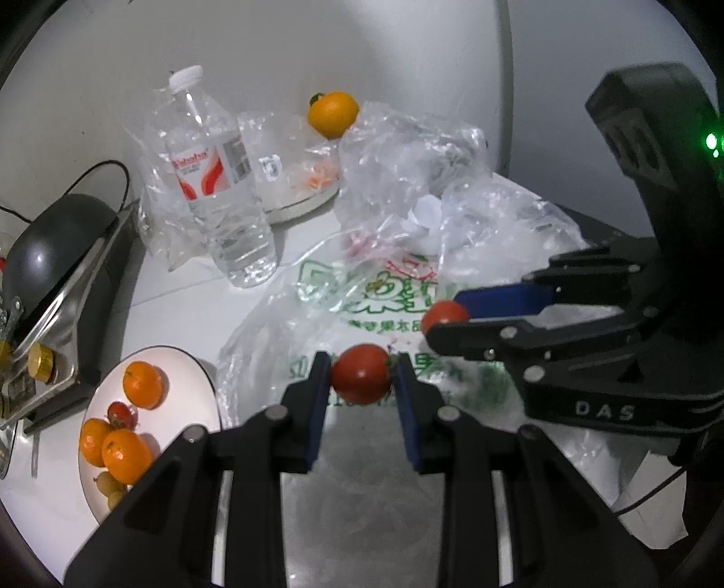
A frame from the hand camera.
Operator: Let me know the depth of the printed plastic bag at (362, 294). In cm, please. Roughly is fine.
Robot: About 25 cm.
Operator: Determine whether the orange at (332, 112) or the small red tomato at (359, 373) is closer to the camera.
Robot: The small red tomato.
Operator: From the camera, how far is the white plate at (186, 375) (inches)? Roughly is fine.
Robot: About 7 in.
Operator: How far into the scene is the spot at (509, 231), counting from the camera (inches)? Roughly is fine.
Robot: About 9 in.
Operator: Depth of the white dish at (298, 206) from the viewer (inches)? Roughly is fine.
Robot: About 13 in.
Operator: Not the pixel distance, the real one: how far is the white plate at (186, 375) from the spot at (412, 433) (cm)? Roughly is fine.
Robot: About 19 cm.
